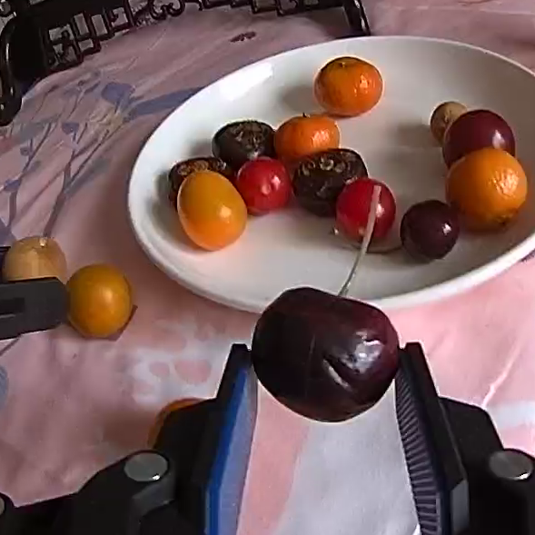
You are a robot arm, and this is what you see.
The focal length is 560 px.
<question>Measuring how far the dark cherry at (325, 354) is from the small orange fruit at (486, 186), with the tape's end hooked on the dark cherry at (325, 354), which way does the tape run across the photo: right or left?</question>
<answer>right</answer>
<question>Should I advise someone starting from the small orange fruit at (486, 186) to search to the left in the image for the dark cherry at (325, 354)?</question>
<answer>yes</answer>
<question>In a Cartesian frame with y pointing up over the image, would subtracting the y of the small orange fruit at (486, 186) from the y of the dark cherry at (325, 354) give a negative or positive number?</question>
<answer>negative</answer>
<question>Zoomed in at the bottom of this image and scrolling up, which of the small orange fruit at (486, 186) or the dark cherry at (325, 354) comes into view first?</question>
<answer>the dark cherry</answer>
<question>Does the dark cherry at (325, 354) miss out on being the less distant of it and the small orange fruit at (486, 186) from the lens?</question>
<answer>no</answer>
